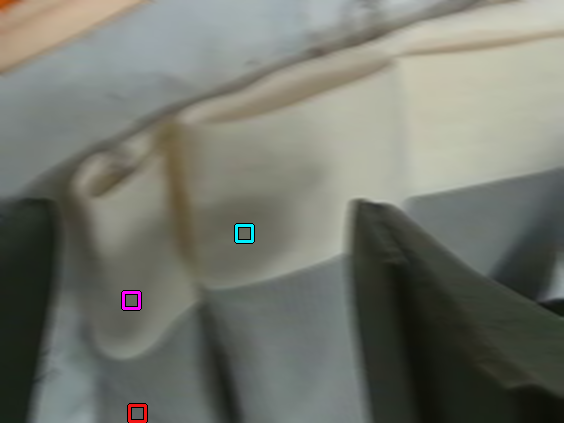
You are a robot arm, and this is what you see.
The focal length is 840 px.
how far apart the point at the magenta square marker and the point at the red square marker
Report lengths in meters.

Just about 0.030 m.

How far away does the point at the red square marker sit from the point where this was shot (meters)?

Estimated at 0.177 m.

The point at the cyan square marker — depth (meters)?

Roughly 0.166 m from the viewpoint.

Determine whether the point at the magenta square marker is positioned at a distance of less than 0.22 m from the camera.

yes

